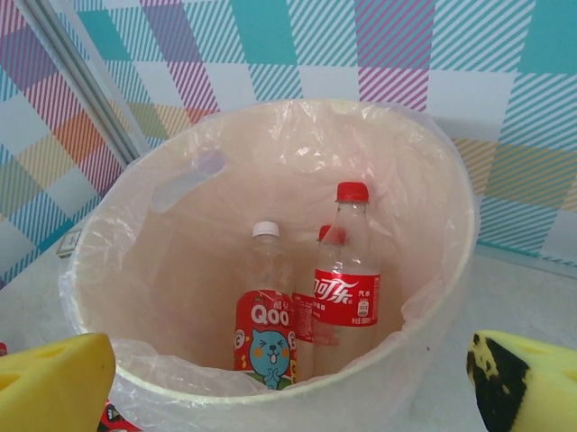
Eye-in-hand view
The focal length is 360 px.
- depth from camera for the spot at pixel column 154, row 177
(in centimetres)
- The spot at pixel column 154, row 177 sits about 29.8 cm away.
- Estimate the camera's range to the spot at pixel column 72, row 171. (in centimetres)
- Around 78.3 cm.
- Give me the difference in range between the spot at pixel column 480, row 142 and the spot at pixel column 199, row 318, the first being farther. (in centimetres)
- Around 6.6 cm deeper.
